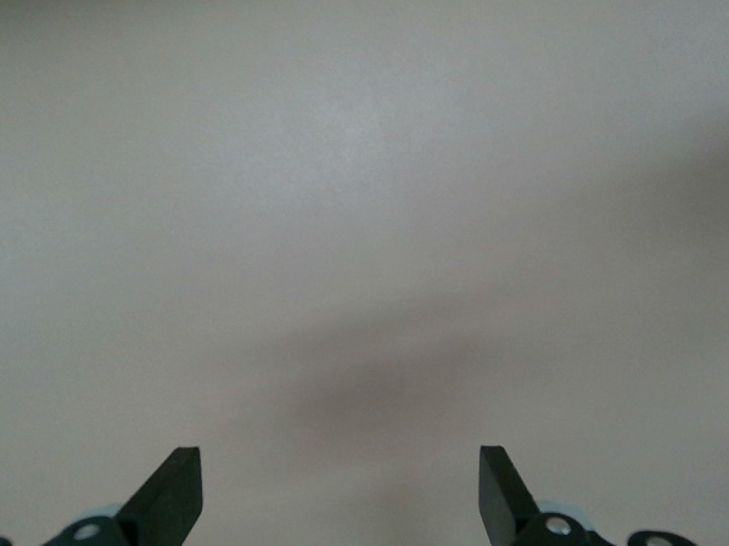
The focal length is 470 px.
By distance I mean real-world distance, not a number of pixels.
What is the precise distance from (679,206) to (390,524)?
53.9cm

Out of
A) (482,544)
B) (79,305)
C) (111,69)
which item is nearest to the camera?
(111,69)

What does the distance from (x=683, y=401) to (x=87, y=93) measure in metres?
0.814

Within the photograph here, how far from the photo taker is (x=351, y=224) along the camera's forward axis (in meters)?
0.560

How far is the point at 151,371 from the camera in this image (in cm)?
58.9

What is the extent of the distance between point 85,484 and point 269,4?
0.637 metres

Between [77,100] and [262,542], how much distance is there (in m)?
0.596

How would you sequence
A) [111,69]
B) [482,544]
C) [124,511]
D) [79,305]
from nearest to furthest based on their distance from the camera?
[124,511] < [111,69] < [79,305] < [482,544]

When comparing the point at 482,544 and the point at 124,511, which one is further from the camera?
the point at 482,544

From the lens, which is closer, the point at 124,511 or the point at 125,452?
the point at 124,511

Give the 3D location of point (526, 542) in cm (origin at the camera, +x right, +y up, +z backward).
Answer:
(3.4, -5.7, -9.8)

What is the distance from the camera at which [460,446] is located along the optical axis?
1.965 ft

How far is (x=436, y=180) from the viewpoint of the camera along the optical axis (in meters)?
0.552

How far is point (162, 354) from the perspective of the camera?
1.922 feet

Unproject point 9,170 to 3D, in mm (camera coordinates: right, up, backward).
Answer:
(-417, 120, -556)

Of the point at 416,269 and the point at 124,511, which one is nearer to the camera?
the point at 124,511

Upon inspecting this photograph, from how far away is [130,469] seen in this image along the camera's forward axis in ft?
1.996

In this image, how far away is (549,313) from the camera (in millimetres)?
573

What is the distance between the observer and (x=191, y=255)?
0.568 m

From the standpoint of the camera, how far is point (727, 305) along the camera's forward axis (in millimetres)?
569

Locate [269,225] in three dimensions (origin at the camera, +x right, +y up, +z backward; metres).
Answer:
(-0.112, 0.056, -0.561)

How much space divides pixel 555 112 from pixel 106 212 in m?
0.540

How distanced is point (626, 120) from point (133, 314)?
631 mm
